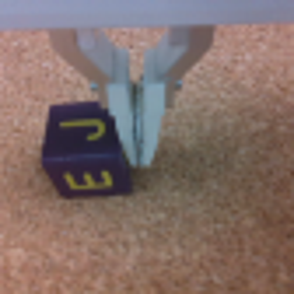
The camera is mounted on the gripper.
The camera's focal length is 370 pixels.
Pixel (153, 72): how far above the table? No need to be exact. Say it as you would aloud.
three centimetres
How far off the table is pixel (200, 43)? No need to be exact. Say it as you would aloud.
five centimetres
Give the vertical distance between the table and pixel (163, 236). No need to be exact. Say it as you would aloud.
zero centimetres
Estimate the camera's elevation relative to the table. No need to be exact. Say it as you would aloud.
sixteen centimetres
